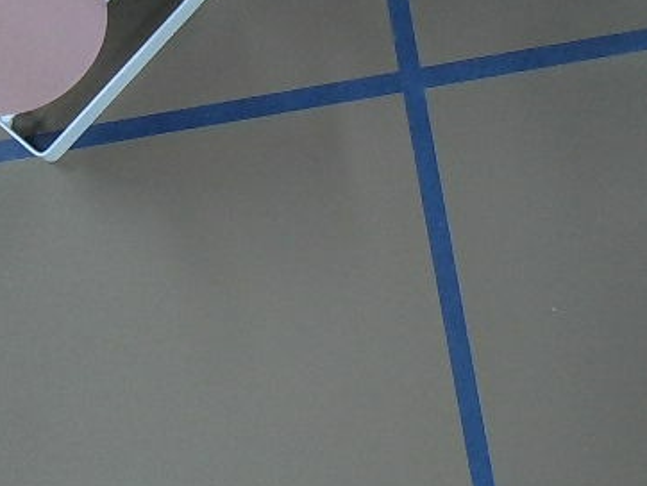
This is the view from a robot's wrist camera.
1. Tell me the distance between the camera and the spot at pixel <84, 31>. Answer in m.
0.315 m
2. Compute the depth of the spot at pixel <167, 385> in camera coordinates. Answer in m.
0.377 m
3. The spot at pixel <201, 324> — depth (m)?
0.379 m
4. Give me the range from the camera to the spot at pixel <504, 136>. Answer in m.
0.385 m
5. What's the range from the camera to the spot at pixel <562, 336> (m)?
0.376 m
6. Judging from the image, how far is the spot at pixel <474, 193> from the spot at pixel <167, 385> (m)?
0.166 m
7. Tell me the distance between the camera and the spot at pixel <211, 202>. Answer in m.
0.384 m
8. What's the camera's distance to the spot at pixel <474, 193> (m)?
0.383 m
